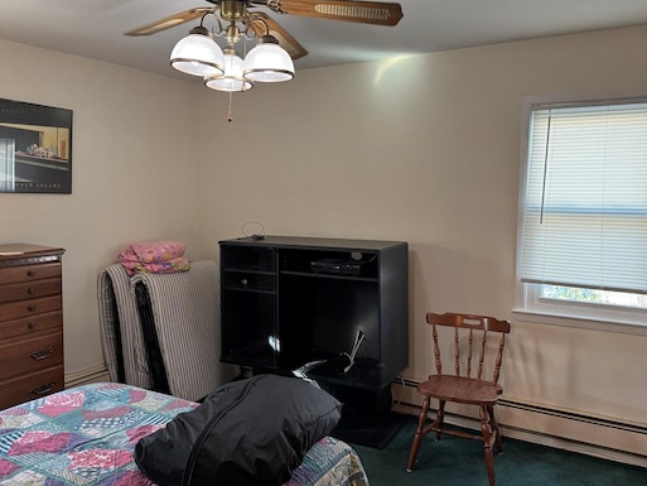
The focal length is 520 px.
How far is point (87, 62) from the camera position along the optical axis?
11.2 ft

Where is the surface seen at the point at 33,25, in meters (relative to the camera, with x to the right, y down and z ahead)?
(-1.58, -1.18, 2.72)

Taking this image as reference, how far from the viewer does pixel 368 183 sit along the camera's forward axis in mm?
3614

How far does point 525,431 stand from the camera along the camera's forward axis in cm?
324

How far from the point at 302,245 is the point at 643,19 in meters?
2.22

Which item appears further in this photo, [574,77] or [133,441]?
[574,77]

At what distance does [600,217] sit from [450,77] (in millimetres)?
1213

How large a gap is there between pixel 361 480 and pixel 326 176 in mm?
2317

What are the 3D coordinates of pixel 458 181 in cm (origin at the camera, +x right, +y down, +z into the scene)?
(85, -39, 333)

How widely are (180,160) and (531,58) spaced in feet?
8.72

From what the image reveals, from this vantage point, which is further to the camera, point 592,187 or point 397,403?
point 397,403

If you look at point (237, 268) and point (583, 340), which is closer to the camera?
point (583, 340)

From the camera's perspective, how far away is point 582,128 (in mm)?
2981

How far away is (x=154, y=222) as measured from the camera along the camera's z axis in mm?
3982

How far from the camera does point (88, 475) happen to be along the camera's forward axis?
61.0 inches

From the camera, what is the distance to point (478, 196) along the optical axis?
10.7 ft

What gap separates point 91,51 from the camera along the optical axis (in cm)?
323

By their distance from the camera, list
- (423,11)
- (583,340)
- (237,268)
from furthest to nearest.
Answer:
(237,268) → (583,340) → (423,11)

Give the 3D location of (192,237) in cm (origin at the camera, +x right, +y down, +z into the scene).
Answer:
(-110, -4, 432)

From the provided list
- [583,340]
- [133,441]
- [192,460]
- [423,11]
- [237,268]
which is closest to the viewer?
[192,460]

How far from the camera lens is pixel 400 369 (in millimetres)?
3413

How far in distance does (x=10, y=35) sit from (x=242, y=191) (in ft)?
6.15

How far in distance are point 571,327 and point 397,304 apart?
100 cm
